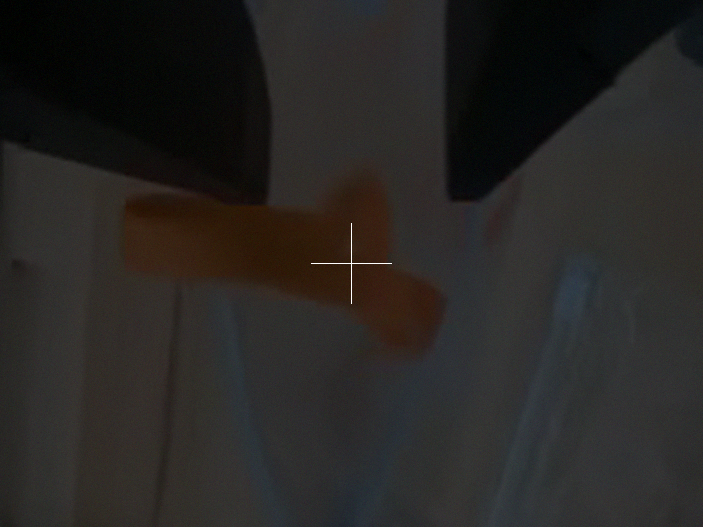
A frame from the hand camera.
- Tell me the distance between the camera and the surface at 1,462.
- 18.8 inches
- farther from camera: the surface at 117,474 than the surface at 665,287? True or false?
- true
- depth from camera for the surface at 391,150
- 13.7 inches
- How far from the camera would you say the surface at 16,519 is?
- 19.0 inches
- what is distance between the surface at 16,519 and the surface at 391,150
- 10.9 inches
